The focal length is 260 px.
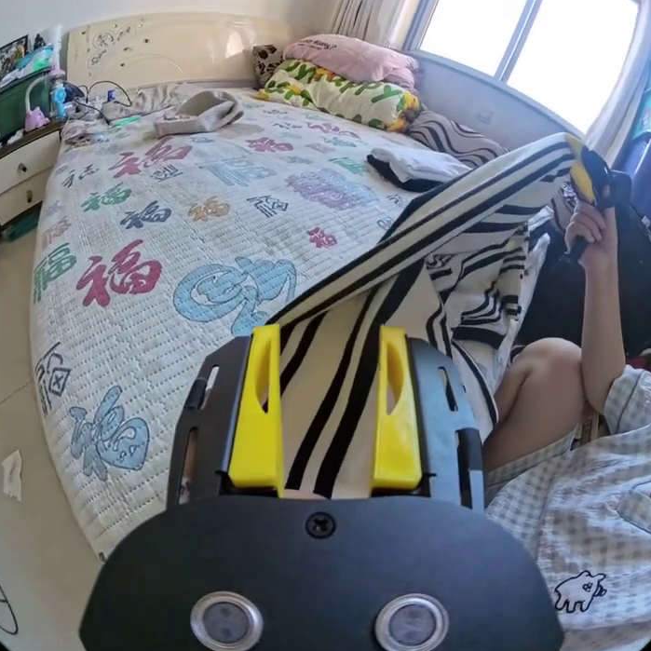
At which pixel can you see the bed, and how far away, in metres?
(156, 237), 0.340 metres

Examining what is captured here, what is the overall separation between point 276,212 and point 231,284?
7.24 inches

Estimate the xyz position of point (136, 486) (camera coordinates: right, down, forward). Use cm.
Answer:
(-15.5, 13.2, 15.8)

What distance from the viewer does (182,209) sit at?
387 mm

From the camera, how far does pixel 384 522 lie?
4.6 centimetres

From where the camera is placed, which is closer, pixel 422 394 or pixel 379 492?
pixel 379 492

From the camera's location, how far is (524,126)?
0.999m

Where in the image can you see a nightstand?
[7, 171]

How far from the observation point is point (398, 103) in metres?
1.064

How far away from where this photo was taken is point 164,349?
0.243 m

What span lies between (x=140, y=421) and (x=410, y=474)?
9.24 inches

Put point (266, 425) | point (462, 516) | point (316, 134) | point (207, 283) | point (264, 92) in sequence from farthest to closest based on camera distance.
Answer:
point (264, 92) → point (316, 134) → point (207, 283) → point (266, 425) → point (462, 516)

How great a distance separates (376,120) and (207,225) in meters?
1.286

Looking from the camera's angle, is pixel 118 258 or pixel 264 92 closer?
pixel 118 258

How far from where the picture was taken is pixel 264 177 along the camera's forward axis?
501 millimetres

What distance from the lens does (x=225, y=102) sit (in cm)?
64.8

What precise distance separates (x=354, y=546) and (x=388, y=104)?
5.318 feet

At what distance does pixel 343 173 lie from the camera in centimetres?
58.6

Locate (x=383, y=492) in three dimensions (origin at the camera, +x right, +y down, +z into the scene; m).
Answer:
(0.015, 0.045, 0.061)
